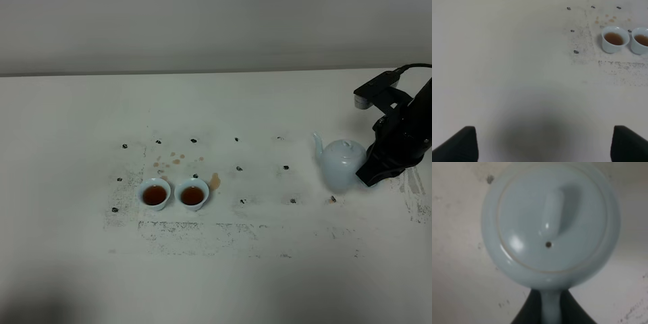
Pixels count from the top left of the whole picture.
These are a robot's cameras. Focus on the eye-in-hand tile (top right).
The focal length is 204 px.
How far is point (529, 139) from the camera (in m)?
0.34
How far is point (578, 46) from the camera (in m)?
0.48
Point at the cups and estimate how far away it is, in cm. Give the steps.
Pixel: (614, 38)
Edges: (602, 39), (629, 38)
Span in pixels = √((629 − 602)² + (39 − 38)²) = 27 px
Actual span ≈ 6.2 cm
Distance = focal length × actual span ÷ span in pixels = 204 × 6.2 ÷ 27 = 46.8 cm
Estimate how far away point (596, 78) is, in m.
0.43
